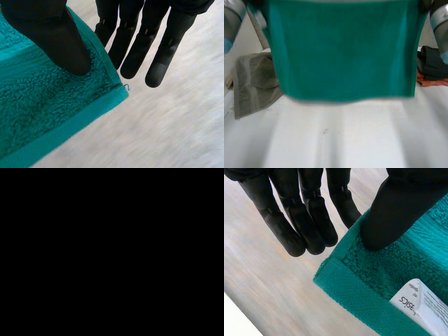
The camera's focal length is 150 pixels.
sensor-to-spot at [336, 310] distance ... 48.4 cm.
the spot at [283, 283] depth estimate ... 49.6 cm.
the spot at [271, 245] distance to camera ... 51.8 cm.
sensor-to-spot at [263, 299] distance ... 48.5 cm.
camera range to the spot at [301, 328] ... 47.3 cm.
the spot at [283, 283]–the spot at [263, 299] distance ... 8.2 cm.
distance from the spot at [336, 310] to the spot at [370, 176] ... 49.4 cm.
